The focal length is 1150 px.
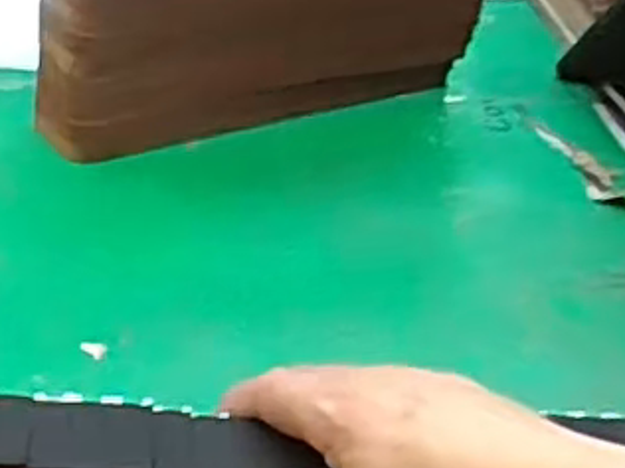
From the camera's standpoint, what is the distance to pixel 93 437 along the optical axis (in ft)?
1.389

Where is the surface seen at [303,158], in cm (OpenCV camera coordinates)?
(-0.7, -4.9, 76.2)

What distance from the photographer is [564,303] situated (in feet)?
2.184

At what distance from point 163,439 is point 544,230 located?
361 mm

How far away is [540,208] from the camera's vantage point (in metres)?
0.742

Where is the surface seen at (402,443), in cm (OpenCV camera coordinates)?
(2.9, 6.9, 38.7)

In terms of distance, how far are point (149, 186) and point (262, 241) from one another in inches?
3.20

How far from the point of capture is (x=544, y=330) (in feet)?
2.102

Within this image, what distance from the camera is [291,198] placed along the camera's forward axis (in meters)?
0.722

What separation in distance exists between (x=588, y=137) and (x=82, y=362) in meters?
0.427

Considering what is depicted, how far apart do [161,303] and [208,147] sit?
0.535ft

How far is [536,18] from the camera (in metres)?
0.975

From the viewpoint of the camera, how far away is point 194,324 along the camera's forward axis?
60.3cm

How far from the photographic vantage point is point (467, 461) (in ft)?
1.230

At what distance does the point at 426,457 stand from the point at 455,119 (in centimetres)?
48.1

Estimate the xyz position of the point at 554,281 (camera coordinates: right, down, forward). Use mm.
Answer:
(137, 27, 682)

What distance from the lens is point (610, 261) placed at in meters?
0.708
